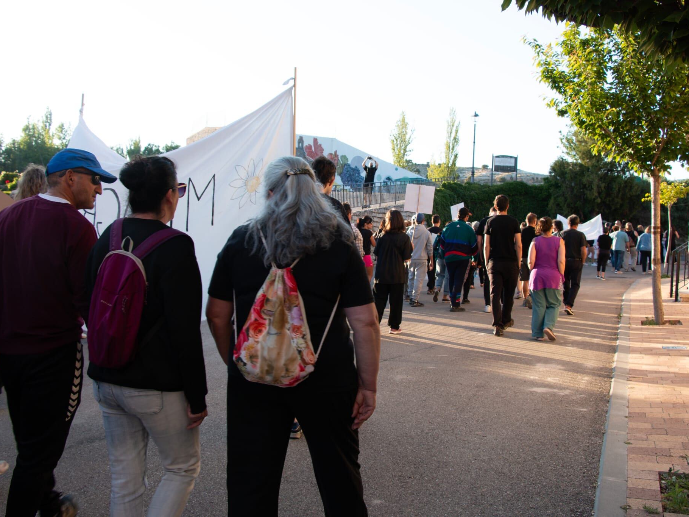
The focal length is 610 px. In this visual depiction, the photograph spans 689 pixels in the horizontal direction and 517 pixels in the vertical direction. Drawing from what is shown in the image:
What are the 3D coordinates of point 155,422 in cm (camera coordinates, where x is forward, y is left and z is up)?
(251, 78, -67)

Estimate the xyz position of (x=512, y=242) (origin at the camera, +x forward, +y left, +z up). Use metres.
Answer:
(8.80, -2.40, 0.23)

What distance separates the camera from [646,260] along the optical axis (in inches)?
1025

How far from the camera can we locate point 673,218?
2931 cm

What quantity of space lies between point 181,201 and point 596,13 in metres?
4.84

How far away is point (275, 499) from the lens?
8.20ft

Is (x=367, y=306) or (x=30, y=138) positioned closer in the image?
(x=367, y=306)

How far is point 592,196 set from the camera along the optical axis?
133 ft

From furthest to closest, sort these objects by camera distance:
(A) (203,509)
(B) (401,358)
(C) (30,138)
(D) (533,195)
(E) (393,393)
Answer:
(C) (30,138) > (D) (533,195) > (B) (401,358) > (E) (393,393) > (A) (203,509)

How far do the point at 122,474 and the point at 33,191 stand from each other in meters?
2.59

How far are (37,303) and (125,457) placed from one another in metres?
0.83

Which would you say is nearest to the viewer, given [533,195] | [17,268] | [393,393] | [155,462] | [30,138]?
[17,268]

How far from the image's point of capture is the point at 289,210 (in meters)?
2.42

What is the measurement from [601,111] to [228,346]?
347 inches

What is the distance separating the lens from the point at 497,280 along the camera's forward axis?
8911 millimetres

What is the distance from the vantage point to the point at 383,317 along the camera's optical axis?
10.4m

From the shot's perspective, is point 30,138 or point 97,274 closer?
point 97,274

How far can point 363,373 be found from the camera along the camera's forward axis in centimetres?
254

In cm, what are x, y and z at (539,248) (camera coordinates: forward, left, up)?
(883, -280, 15)

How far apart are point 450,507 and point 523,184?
4009 cm

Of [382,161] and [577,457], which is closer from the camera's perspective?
[577,457]

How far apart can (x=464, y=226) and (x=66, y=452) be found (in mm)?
8501

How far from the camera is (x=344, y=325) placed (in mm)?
2543
